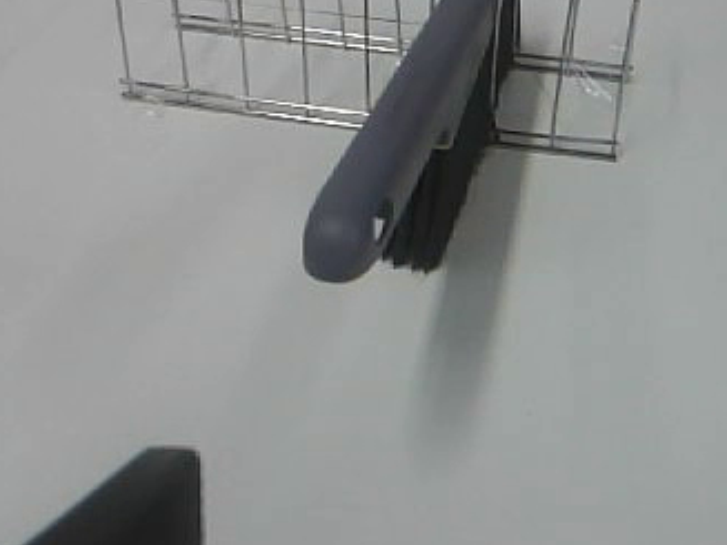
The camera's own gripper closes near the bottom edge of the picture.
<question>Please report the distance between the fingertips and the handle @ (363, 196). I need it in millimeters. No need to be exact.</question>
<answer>Roughly 298 millimeters.</answer>
